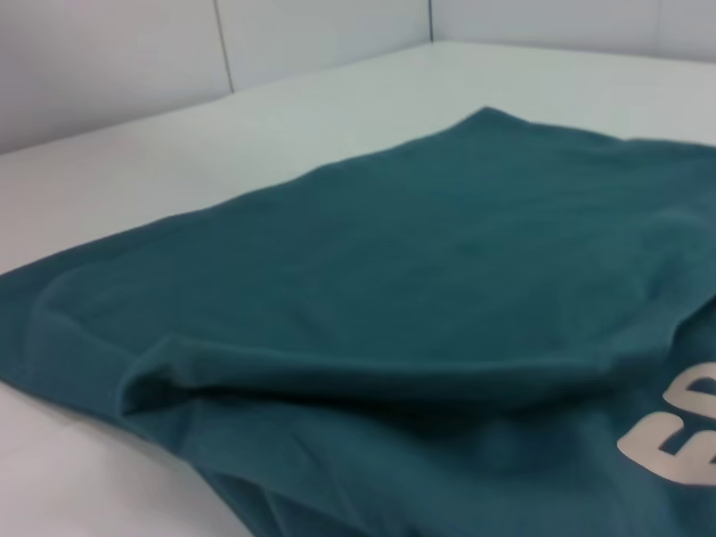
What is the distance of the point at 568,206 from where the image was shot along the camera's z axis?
48.5cm

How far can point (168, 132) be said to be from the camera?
0.81 m

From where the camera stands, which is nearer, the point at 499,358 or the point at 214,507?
the point at 214,507

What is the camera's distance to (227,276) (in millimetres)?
447

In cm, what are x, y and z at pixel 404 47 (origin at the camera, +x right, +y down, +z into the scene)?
(7.5, -36.2, 114.6)

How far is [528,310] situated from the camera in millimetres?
367

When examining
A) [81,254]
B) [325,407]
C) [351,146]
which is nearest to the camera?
[325,407]

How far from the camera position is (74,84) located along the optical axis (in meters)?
0.84

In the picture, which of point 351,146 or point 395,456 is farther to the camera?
point 351,146

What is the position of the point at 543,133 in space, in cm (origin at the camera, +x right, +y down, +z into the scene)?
(16.4, -11.9, 62.2)

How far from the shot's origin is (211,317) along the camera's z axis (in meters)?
0.40

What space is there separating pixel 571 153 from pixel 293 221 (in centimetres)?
24.0

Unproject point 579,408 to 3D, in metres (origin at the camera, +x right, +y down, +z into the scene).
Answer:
(0.092, 0.058, 0.290)

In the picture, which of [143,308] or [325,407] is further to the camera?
[143,308]

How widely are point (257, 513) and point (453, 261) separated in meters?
0.22

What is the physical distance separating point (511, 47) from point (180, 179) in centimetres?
61.8

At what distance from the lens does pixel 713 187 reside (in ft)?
1.56

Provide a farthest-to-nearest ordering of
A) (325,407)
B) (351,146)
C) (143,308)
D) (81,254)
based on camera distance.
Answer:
1. (351,146)
2. (81,254)
3. (143,308)
4. (325,407)

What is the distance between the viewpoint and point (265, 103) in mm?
896

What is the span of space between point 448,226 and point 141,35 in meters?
0.58

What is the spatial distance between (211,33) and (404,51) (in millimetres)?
331

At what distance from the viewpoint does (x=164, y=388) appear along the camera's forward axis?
12.22 inches

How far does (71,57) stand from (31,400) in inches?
23.61
